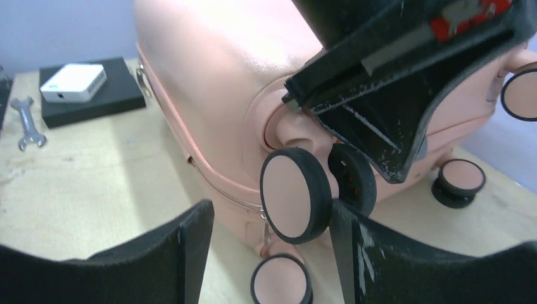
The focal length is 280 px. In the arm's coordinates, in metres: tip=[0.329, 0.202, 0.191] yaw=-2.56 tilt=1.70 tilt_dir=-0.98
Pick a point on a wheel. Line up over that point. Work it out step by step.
Wheel: at (459, 183)
Going straight down, the gripper lands: below the image
Offset right in the image ≈ 0.256 m
Offset up in the image ≈ 0.156 m
Image right, in the arm's axes = (cos(yaw), sin(yaw)) = (cos(-2.56), sin(-2.56)) = (-0.836, -0.549)
Image up, in the arm's axes = (-sin(yaw), cos(yaw)) = (0.549, -0.836)
Move = offset right × image right + offset up × image up = 0.256 × (-0.836, -0.549) + 0.156 × (0.549, -0.836) = (-0.128, -0.271) m
Goal = tip + move = (0.329, 0.202) + (-0.128, -0.271) = (0.201, -0.069) m
Distance to move = √((-0.128)² + (-0.271)²) = 0.300 m
Already lined up (within 0.02 m)? 0.300 ≥ 0.02, so no
